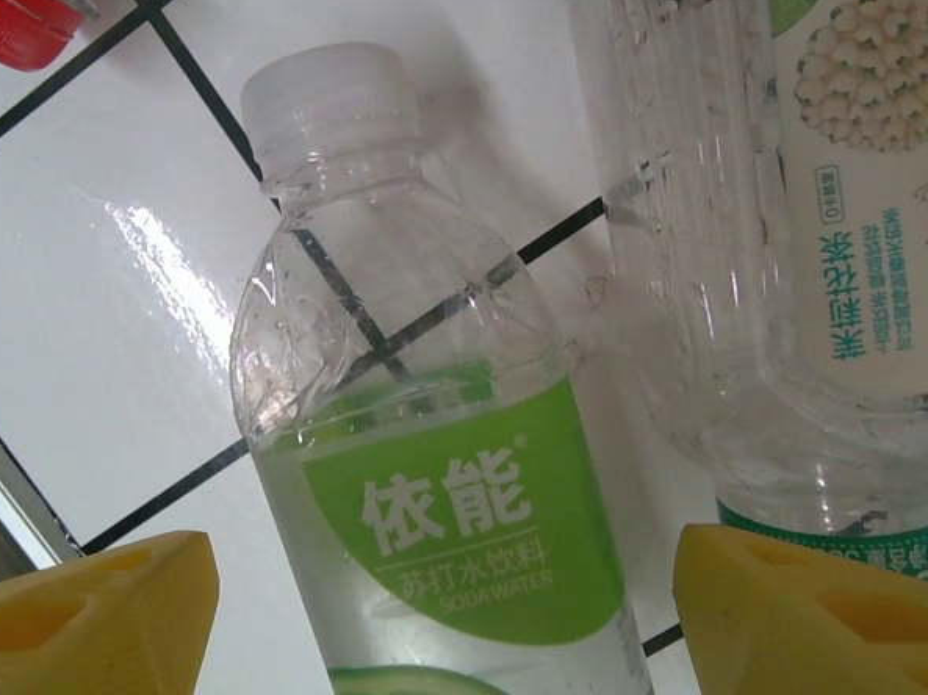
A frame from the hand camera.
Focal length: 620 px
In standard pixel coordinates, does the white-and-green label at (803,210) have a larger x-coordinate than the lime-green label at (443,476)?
Yes.
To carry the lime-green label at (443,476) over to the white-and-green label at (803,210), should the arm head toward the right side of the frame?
Yes.
